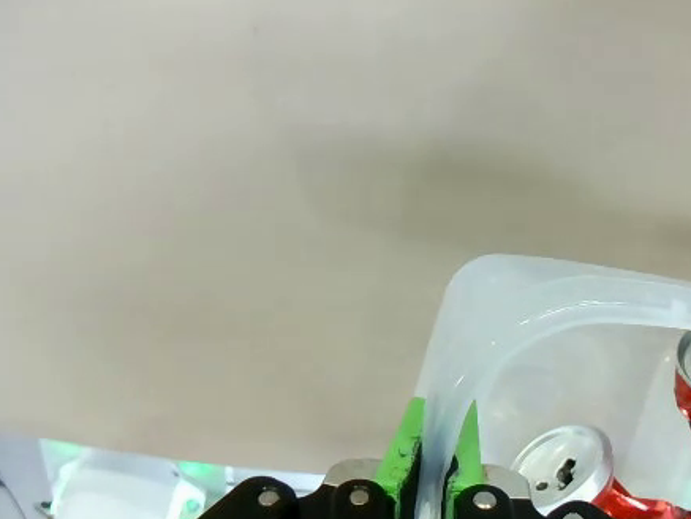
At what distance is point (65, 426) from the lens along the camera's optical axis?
45.1 centimetres

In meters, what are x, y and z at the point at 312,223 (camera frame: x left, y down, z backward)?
(0.023, -0.024, -0.391)

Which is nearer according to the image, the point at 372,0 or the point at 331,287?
the point at 372,0

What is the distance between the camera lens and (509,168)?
37.5 cm

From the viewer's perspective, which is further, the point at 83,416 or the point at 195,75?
the point at 83,416

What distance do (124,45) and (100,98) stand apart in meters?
0.04

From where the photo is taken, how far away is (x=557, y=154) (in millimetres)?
370

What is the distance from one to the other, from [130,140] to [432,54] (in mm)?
211

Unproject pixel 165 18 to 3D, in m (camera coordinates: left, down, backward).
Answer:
(0.123, -0.161, -0.350)

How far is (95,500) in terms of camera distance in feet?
1.71

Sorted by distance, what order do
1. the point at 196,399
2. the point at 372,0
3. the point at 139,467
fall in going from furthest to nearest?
the point at 139,467 → the point at 196,399 → the point at 372,0

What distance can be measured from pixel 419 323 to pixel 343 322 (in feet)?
0.18

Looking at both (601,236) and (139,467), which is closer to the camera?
(601,236)

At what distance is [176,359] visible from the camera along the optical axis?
42.6 cm

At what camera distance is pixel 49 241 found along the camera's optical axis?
0.40m

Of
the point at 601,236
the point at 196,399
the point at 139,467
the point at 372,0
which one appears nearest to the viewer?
the point at 372,0

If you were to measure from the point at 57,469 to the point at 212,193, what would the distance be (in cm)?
45.3

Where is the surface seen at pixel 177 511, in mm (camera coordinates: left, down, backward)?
(192, 276, -578)

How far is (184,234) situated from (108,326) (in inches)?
3.97

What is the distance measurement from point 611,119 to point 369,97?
0.17m

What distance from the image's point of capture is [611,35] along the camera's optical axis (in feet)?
1.13

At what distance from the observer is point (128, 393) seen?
43.7cm

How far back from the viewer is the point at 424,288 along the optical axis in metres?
0.40
